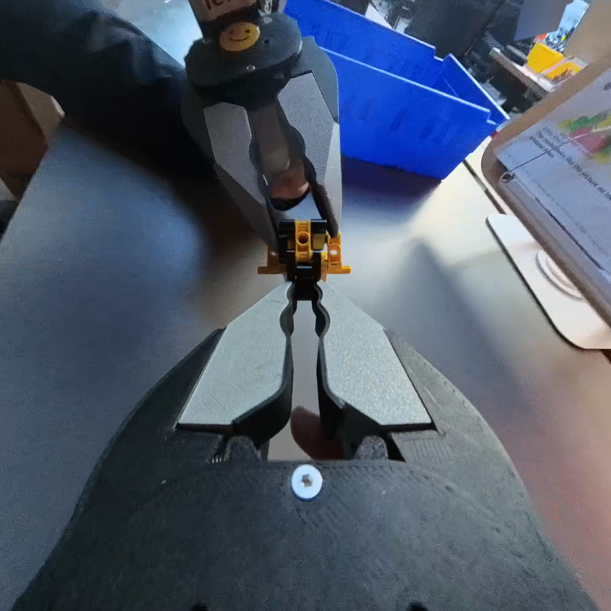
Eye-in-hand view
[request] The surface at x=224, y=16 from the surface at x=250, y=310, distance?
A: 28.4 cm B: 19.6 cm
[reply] B
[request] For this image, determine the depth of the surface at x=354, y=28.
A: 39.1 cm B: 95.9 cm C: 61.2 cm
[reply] A
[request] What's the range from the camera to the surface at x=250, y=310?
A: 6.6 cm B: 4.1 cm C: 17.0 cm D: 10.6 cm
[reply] D
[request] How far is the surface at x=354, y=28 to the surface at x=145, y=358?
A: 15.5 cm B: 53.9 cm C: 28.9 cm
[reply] B
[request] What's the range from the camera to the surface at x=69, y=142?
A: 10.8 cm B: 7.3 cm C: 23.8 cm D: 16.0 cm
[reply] C
